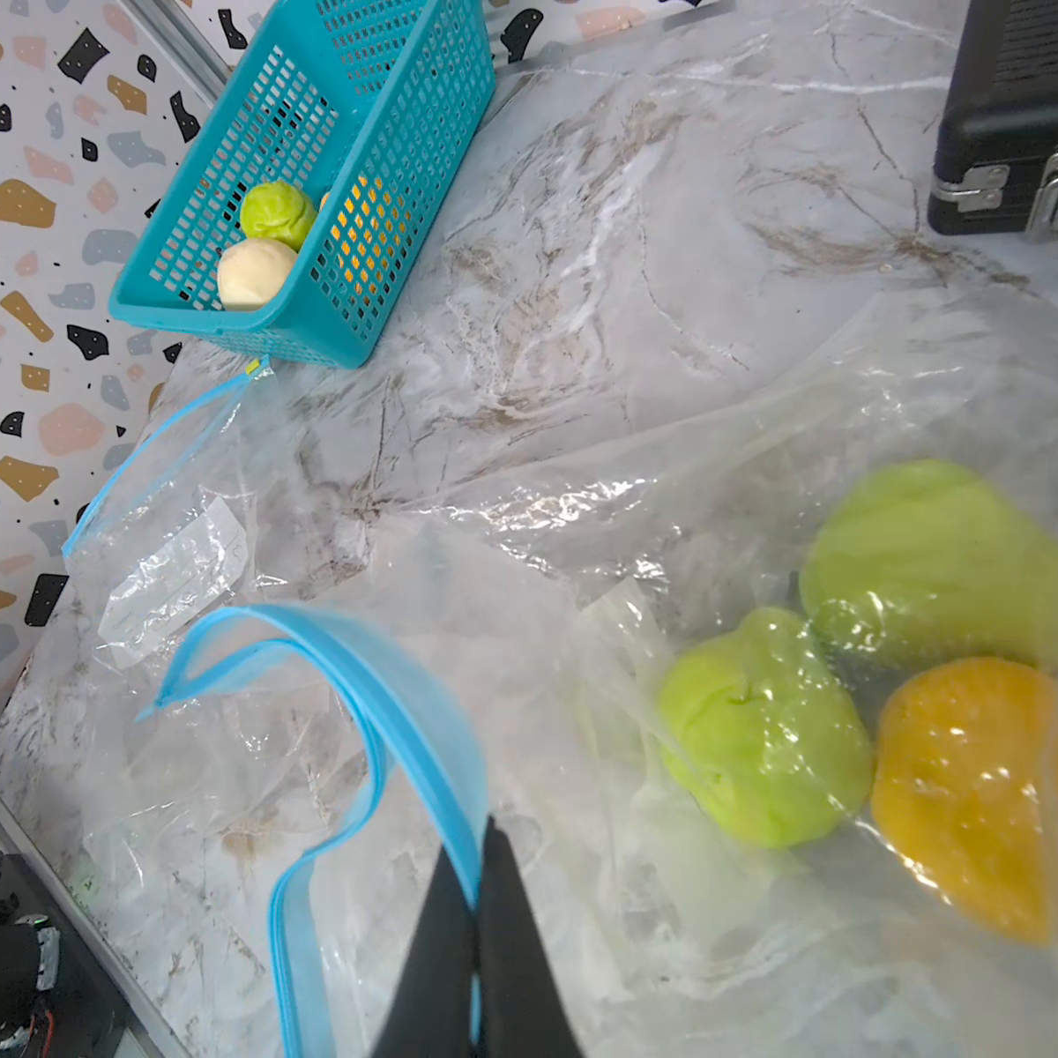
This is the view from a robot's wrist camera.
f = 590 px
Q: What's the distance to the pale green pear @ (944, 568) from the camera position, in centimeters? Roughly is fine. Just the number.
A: 22
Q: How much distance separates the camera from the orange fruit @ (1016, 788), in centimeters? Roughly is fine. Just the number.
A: 17
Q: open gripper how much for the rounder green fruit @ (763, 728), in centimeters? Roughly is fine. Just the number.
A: 7
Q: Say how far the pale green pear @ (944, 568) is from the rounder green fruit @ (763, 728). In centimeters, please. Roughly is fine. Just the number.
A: 8
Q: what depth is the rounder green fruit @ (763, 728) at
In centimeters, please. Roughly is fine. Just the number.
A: 22
